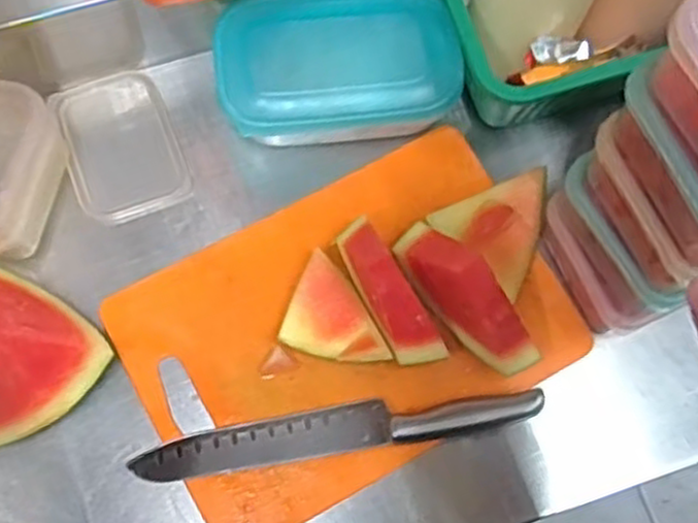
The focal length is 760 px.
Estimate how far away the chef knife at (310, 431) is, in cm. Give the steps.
Opposite edges: (128, 464), (543, 398)
Real span across the view ≈ 28.4 cm
Span in the image = sqrt((543 - 128)^2 + (464 - 398)^2) = 420 px
Depth = focal length * real span / span in the image = 760 * 28.4 / 420 = 51.4 cm
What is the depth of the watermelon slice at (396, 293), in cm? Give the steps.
Opposite edges: (351, 224), (428, 363)
Real span across the view ≈ 10.5 cm
Span in the image = sqrt((428 - 351)^2 + (363 - 224)^2) = 159 px
Depth = focal length * real span / span in the image = 760 * 10.5 / 159 = 50.2 cm
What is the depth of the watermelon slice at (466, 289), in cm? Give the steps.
Opposite edges: (413, 226), (522, 371)
Real span across the view ≈ 12.1 cm
Span in the image = sqrt((522 - 413)^2 + (371 - 226)^2) = 181 px
Depth = focal length * real span / span in the image = 760 * 12.1 / 181 = 50.8 cm
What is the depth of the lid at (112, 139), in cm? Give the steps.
Opposite edges: (94, 80), (142, 216)
Real span across the view ≈ 10.7 cm
Span in the image = sqrt((142 - 94)^2 + (216 - 80)^2) = 144 px
Depth = focal length * real span / span in the image = 760 * 10.7 / 144 = 56.5 cm
